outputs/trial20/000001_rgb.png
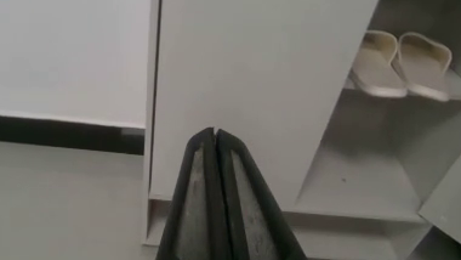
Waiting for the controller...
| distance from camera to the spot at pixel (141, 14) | 0.685 metres |
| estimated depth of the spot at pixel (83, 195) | 0.735 metres |
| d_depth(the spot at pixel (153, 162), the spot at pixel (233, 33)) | 0.093 metres |
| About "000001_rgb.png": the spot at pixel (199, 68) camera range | 0.467 metres |
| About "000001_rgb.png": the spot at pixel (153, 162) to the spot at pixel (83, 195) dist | 0.275 metres |
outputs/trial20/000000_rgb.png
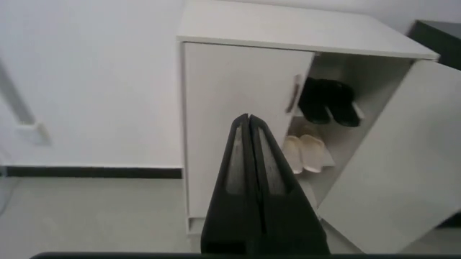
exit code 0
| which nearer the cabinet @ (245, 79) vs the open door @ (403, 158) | the cabinet |
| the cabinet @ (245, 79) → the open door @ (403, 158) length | 0.426 metres |
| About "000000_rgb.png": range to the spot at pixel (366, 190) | 0.651 metres |
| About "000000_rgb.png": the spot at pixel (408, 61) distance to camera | 0.479 metres |
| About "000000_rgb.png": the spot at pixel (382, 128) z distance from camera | 0.551 metres |
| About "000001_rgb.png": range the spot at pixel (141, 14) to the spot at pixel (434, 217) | 0.578 metres |
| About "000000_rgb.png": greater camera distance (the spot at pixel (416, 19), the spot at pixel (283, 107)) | the spot at pixel (416, 19) |
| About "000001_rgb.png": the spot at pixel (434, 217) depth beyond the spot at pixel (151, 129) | 0.148 metres |
